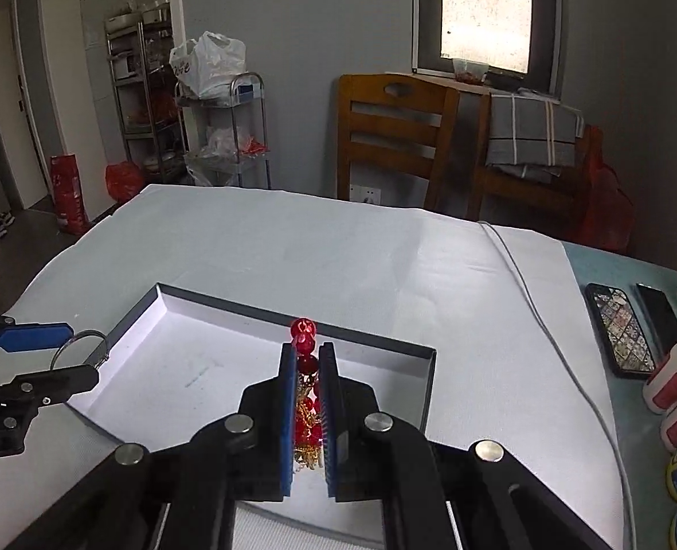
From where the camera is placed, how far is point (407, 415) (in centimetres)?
28.5

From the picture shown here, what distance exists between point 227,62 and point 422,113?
0.678m

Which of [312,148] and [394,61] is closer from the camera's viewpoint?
[394,61]

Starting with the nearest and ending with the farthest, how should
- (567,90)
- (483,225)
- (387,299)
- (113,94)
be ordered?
(387,299) → (483,225) → (567,90) → (113,94)

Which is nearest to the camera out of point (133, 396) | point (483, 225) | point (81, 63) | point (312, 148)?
point (133, 396)

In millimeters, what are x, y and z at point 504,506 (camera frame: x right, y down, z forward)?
(33, 43, 51)

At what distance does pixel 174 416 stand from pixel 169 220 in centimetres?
37.4

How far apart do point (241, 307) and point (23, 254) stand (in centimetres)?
248.1

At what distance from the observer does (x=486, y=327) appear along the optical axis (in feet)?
1.213

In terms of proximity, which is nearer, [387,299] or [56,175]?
[387,299]

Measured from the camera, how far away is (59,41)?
130.6 cm

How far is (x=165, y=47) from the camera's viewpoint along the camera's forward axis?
186.9cm

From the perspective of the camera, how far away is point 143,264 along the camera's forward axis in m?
0.447

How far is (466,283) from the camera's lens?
0.430 metres

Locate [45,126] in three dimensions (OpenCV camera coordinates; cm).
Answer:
(-194.1, -100.9, 159.6)

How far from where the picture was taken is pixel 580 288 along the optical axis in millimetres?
420

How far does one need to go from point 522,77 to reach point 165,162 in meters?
2.346

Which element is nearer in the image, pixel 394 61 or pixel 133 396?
pixel 133 396

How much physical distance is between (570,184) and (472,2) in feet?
2.345

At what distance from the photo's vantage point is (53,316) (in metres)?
0.352

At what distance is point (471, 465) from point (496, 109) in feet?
3.637

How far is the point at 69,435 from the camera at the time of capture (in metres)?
0.235

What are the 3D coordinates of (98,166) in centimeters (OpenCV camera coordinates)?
(-167.9, -77.7, 198.8)
